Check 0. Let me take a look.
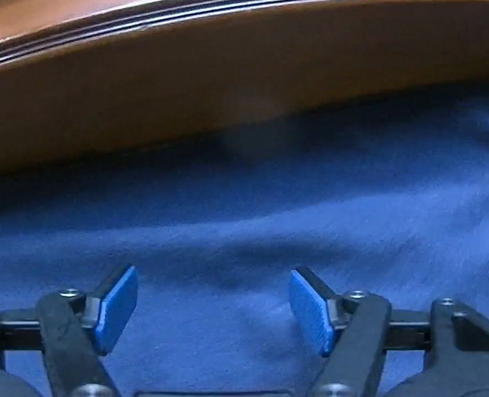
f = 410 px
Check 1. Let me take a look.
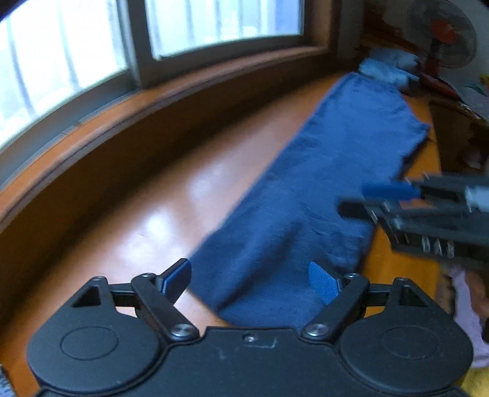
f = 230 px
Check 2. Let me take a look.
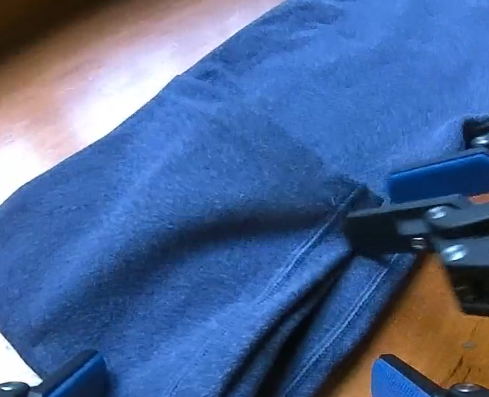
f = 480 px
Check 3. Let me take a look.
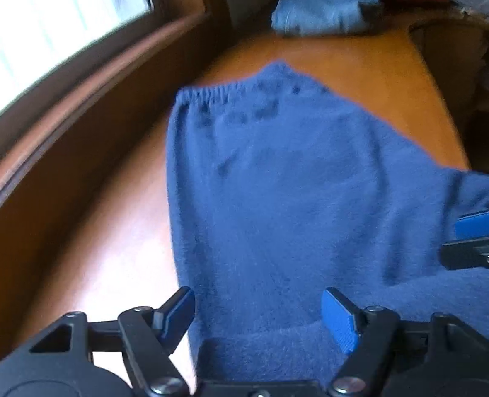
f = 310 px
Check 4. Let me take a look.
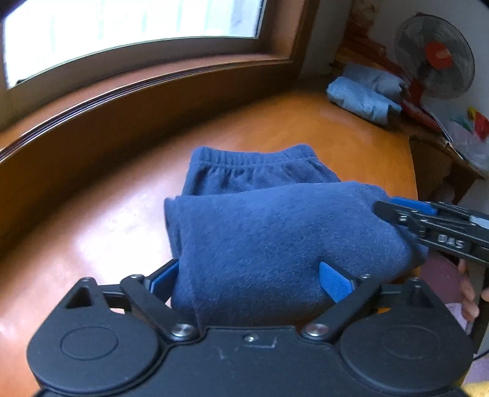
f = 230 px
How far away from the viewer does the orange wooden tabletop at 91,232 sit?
19.2 cm

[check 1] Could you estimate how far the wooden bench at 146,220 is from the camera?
26.6 cm

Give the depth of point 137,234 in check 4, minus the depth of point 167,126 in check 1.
-14.2 cm

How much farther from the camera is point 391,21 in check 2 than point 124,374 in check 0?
17.3 cm

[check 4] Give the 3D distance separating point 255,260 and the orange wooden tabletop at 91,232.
18.2 cm

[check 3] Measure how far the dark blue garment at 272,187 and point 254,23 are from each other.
78.9 cm

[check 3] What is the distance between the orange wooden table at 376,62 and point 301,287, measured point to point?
47.2 cm

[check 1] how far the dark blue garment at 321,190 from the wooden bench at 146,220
22.8 cm

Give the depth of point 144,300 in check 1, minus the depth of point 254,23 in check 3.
-78.8 cm

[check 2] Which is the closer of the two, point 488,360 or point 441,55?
point 488,360

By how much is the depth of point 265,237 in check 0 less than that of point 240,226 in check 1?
7.7 cm

